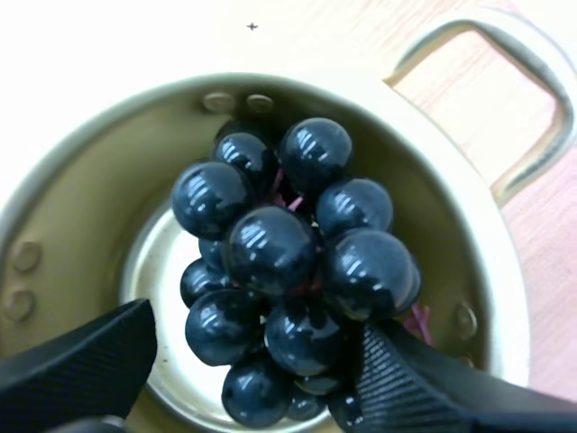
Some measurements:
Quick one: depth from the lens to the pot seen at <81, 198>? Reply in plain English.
I'd say 12.1 centimeters.
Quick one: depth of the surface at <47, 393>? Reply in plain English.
I'd say 6.7 centimeters.
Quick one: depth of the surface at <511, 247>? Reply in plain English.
I'd say 9.5 centimeters.
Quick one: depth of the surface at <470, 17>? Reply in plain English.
I'd say 8.9 centimeters.
